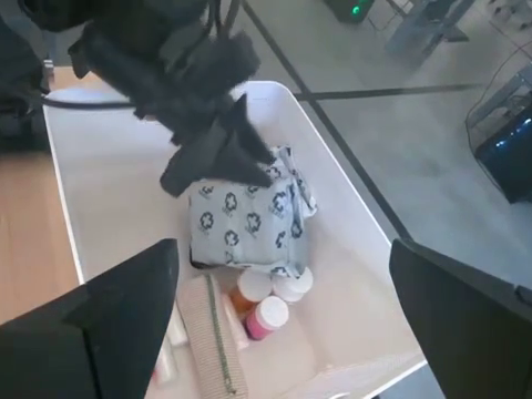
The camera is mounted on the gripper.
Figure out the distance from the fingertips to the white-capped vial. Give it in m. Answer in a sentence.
The gap is 0.370 m.
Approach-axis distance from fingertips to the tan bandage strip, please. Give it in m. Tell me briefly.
About 0.263 m, forward only.
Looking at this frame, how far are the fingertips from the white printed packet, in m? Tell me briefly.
0.349 m in a straight line.
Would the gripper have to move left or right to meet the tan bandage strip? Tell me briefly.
Going by the photo, left.
